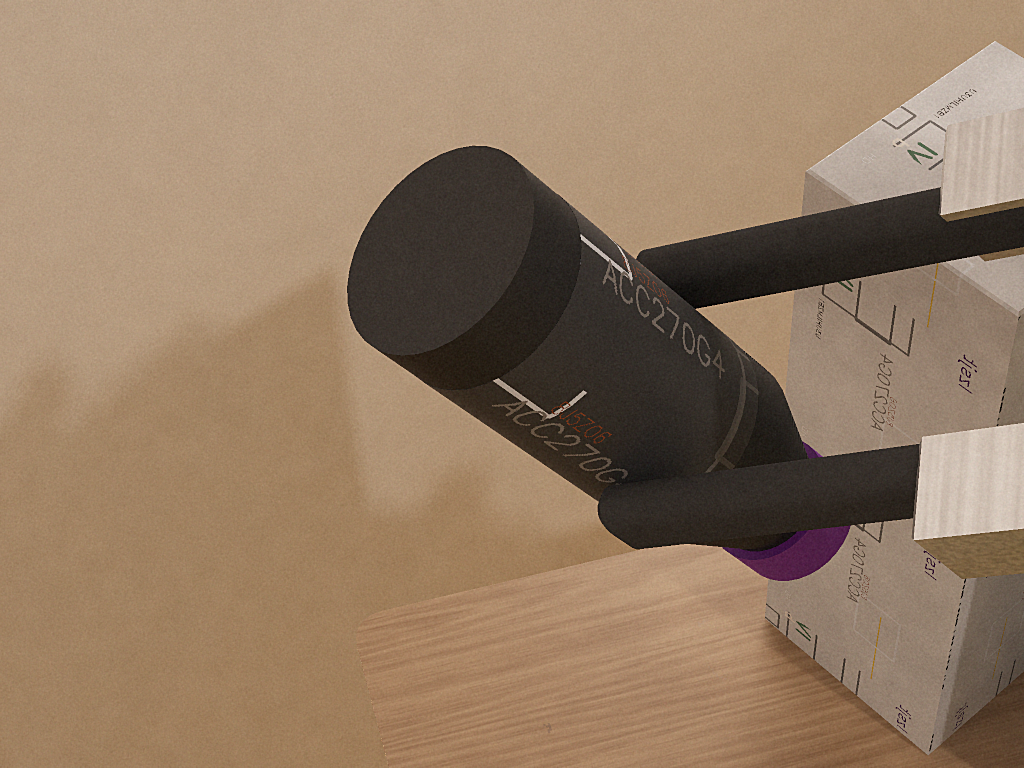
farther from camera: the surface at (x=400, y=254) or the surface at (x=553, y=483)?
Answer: the surface at (x=553, y=483)
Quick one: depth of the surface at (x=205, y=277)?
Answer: 94.3 cm
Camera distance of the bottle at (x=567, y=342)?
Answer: 40.1 cm
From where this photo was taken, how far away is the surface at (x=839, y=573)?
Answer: 65.5 cm
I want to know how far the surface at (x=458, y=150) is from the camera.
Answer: 41.1 cm
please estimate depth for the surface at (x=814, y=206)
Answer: 56.3 cm
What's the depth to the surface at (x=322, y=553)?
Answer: 112.3 cm
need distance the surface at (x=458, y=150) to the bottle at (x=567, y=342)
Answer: 4.3 cm
